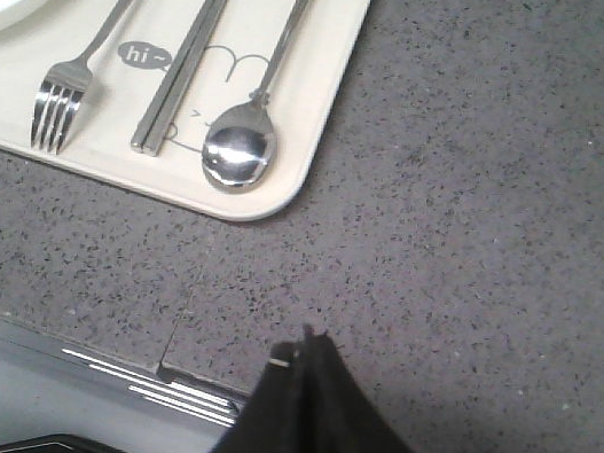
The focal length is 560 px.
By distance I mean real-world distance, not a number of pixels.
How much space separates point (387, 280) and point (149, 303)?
11.6 centimetres

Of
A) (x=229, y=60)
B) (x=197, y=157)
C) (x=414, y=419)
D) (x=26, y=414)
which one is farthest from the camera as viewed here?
(x=26, y=414)

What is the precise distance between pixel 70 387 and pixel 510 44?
100.5cm

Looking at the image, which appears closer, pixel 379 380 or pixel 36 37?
pixel 379 380

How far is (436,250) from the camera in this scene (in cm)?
28.5

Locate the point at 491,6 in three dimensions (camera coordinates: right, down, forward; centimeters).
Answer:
(11.6, -13.6, 35.3)

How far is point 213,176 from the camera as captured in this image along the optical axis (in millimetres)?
292

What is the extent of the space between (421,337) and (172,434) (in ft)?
2.90

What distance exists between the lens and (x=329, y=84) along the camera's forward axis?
0.32 m

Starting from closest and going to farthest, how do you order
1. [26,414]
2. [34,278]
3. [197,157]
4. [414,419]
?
[414,419]
[34,278]
[197,157]
[26,414]

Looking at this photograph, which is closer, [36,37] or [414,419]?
[414,419]

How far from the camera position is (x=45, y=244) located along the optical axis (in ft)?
0.92

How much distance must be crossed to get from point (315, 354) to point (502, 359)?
0.19 metres

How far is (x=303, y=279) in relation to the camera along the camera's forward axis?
0.907 ft

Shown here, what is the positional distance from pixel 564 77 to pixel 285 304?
0.21 meters

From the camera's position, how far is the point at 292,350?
0.365 feet

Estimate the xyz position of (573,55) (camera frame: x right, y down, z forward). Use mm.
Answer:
(160, -101, 339)

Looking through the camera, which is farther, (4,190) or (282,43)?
(282,43)

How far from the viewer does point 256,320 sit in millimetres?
267

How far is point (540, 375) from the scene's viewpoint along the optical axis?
0.858ft

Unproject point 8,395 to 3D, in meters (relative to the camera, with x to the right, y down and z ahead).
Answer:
(-0.548, 0.314, 1.055)

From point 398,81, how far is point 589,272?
14.4 cm

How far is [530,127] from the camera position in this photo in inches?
12.48
